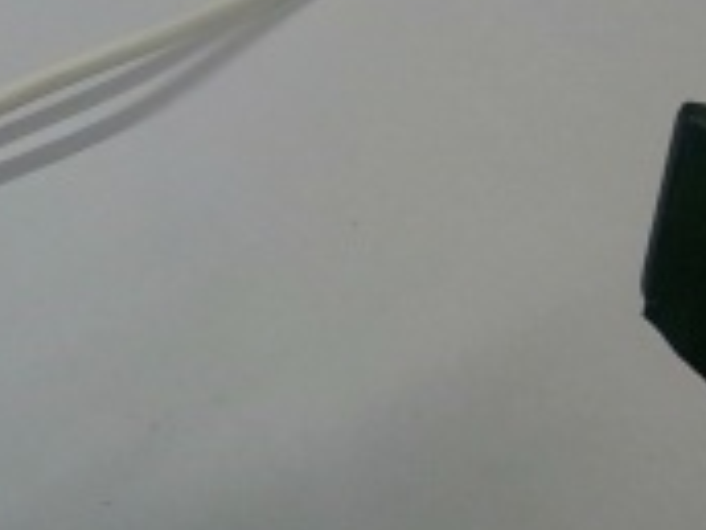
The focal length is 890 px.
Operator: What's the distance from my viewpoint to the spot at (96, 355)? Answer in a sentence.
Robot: The scene depth at the spot at (96, 355) is 190 millimeters.
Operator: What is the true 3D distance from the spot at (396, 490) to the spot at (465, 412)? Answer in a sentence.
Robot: Between the spot at (396, 490) and the spot at (465, 412), the distance is 23 millimeters.
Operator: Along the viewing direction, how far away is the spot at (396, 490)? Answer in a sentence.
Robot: The distance from the camera to the spot at (396, 490) is 177 millimeters.
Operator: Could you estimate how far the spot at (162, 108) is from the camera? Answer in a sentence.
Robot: The spot at (162, 108) is at a depth of 243 millimeters.
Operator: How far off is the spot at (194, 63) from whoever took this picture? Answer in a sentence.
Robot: The spot at (194, 63) has a depth from the camera of 258 millimeters.
